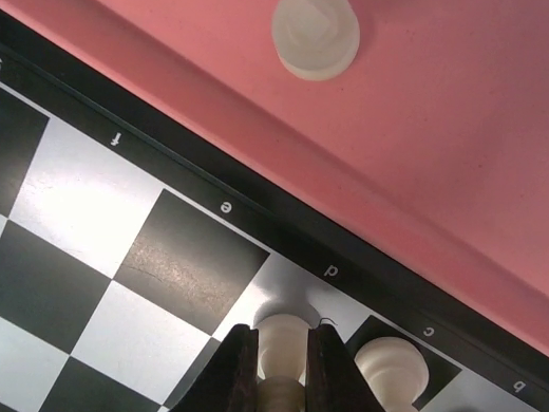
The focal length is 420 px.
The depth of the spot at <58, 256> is 11.3 cm.
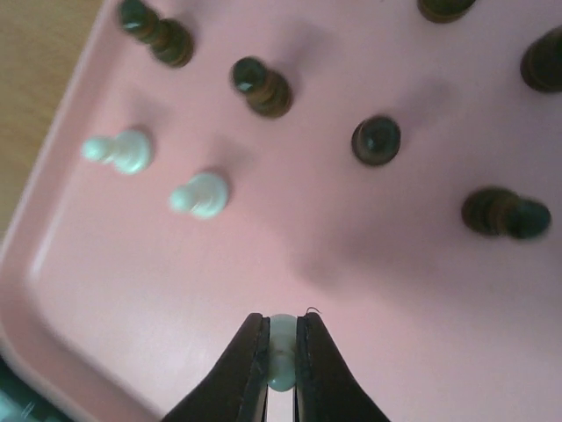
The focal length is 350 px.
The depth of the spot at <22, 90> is 14.4 cm.
